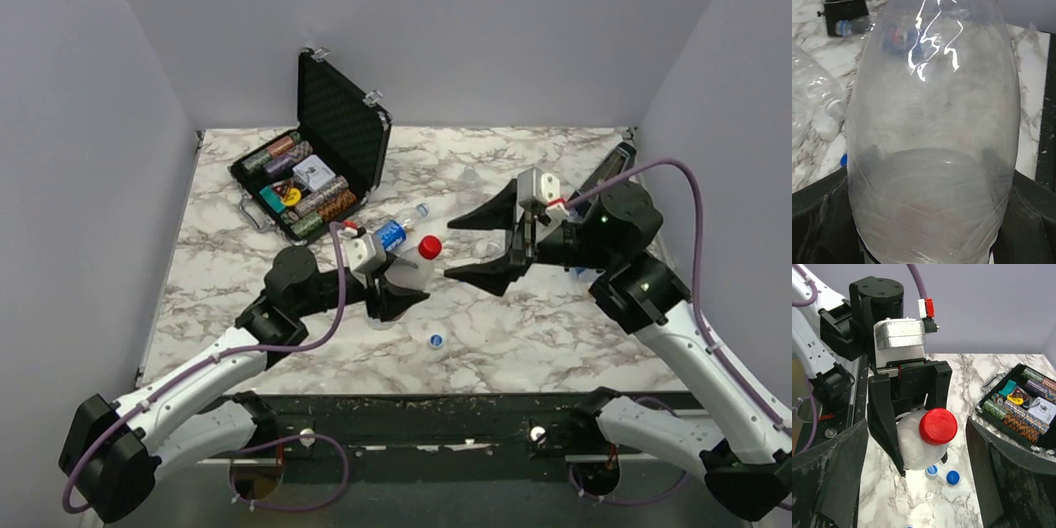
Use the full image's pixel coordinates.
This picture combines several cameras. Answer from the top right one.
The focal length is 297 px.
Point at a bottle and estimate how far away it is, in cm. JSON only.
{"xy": [931, 161], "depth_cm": 7.6}
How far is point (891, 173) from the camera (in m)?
0.08
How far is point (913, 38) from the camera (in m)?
0.07
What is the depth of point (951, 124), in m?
0.08
